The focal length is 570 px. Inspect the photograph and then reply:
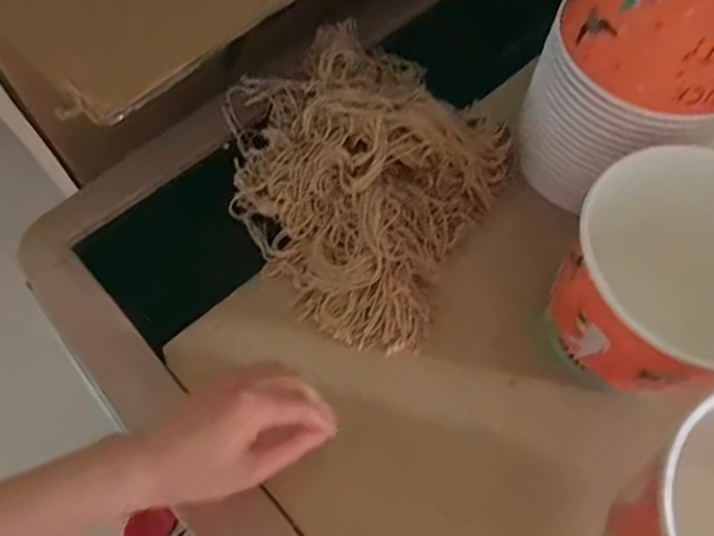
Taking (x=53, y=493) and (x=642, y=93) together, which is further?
(x=642, y=93)

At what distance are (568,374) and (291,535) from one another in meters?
0.265

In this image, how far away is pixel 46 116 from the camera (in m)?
0.576

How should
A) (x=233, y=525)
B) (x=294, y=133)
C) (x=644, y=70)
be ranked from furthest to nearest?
(x=294, y=133) → (x=233, y=525) → (x=644, y=70)

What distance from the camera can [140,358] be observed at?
0.594 meters

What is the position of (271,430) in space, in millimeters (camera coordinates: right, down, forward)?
(-53, 101, 349)

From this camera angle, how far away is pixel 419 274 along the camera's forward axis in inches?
19.11

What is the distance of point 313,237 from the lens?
1.599 feet

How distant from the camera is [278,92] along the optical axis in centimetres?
55.3

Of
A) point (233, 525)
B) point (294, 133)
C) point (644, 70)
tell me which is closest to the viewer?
point (644, 70)

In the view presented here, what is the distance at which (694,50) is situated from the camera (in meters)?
0.367

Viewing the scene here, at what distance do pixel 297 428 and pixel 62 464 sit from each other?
5.66 inches

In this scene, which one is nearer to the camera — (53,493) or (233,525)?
(53,493)

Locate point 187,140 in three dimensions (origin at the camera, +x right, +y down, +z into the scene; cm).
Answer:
(-16.4, -12.4, 55.0)

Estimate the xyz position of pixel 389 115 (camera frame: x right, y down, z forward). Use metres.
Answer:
(0.026, -0.124, 0.462)

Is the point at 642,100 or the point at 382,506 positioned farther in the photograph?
the point at 382,506

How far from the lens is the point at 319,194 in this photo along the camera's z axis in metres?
0.479

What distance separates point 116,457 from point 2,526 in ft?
0.249

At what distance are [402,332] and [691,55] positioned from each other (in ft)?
0.912

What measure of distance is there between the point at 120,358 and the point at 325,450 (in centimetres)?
25.0

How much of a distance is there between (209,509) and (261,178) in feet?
0.929

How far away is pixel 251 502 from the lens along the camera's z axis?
45.8 centimetres

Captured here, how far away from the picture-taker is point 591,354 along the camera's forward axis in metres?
0.417
